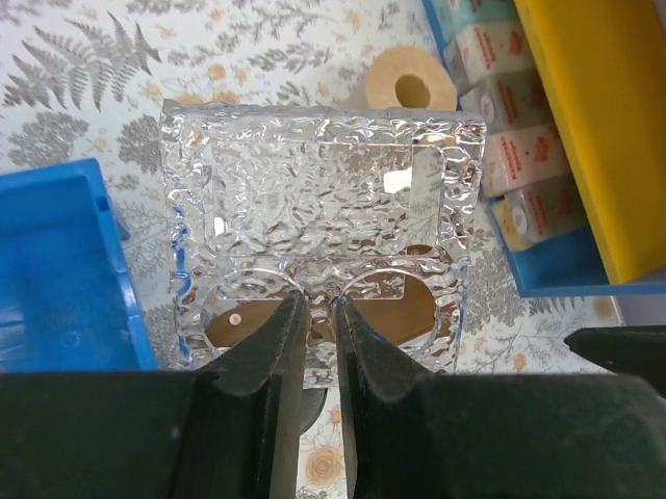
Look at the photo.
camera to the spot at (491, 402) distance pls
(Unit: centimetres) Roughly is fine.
3 cm

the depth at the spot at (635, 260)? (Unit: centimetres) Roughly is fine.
43 cm

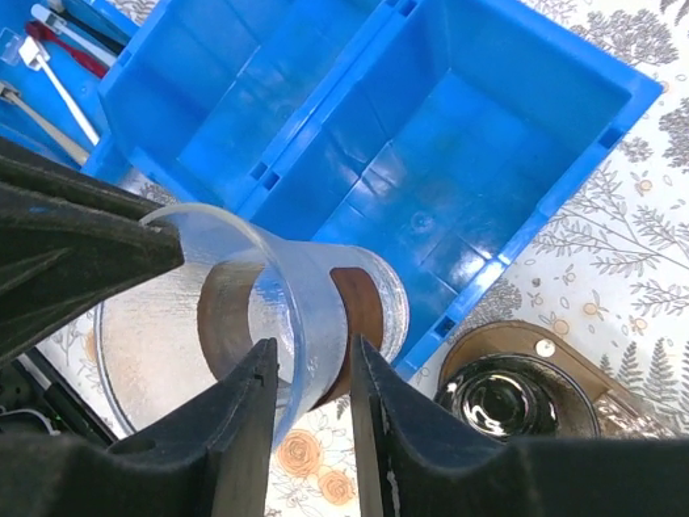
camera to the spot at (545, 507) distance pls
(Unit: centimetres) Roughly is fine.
3 cm

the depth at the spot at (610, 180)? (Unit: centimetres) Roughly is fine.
39 cm

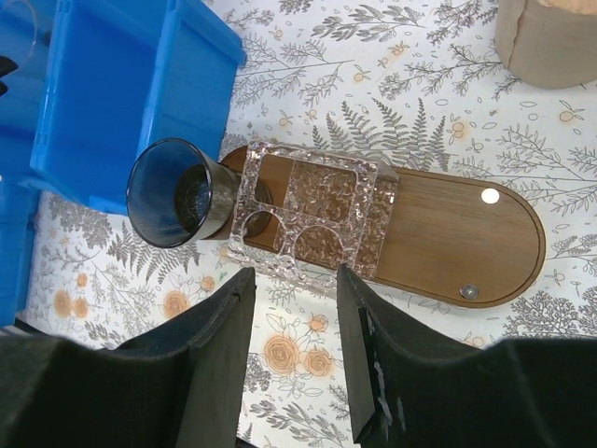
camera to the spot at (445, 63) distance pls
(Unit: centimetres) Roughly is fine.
32 cm

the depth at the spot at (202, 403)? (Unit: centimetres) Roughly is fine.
7 cm

